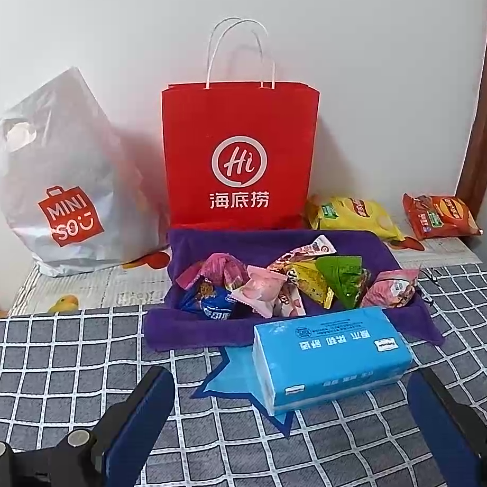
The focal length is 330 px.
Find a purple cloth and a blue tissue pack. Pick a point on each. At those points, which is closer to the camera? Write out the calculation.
Purple cloth: pixel (168, 329), depth ≈ 35.9 cm
Blue tissue pack: pixel (312, 359), depth ≈ 31.4 cm
Compare the depths: 31.4 < 35.9
Answer: blue tissue pack
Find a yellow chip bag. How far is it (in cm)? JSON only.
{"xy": [339, 211], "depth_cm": 60.2}
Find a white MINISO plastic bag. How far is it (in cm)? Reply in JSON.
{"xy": [65, 183], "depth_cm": 36.0}
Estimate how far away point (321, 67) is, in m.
0.506
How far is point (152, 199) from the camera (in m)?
0.504
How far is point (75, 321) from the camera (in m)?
0.369
